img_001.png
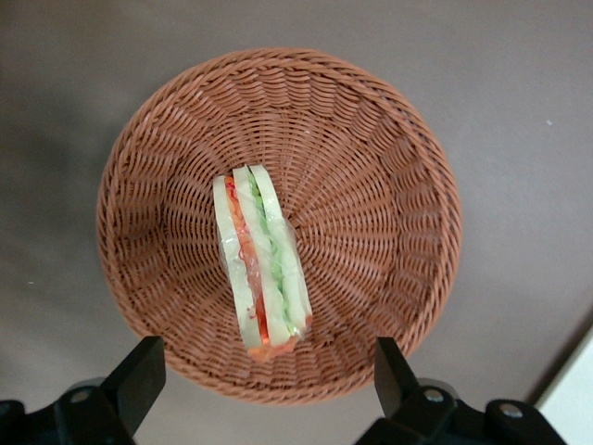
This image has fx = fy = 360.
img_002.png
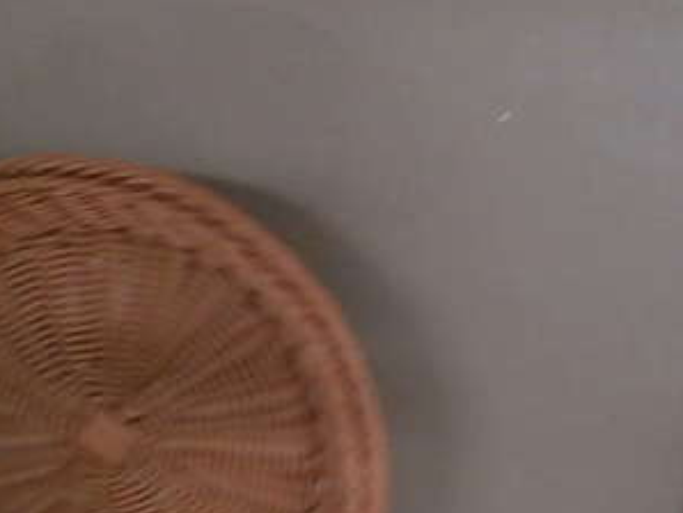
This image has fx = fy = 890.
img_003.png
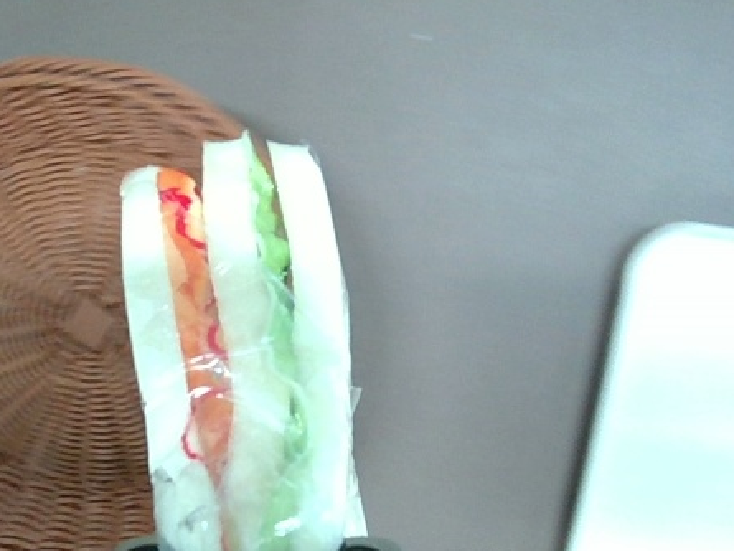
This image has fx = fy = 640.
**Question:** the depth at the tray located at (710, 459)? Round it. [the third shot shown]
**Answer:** Approx. 0.40 metres

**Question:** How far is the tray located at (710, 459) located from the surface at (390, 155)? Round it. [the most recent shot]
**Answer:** Approx. 0.27 metres

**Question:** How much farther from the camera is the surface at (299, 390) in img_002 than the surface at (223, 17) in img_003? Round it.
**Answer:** 0.07 metres

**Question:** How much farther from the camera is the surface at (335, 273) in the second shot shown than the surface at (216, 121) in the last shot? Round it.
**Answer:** 0.13 metres

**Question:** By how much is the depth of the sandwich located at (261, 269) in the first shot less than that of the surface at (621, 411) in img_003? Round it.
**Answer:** 0.15 metres

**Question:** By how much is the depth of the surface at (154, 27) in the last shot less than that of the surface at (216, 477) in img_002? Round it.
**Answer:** 0.09 metres

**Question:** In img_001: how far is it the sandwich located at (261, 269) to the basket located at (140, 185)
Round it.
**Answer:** Approx. 0.14 metres

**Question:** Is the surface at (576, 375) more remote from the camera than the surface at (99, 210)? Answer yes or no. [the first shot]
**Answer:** Yes

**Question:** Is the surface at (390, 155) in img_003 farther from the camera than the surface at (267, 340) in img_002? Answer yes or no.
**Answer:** No

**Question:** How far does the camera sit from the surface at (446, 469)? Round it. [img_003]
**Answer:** Approx. 0.40 metres

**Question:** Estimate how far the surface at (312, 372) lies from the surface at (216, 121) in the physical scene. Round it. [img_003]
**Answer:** Approx. 0.23 metres

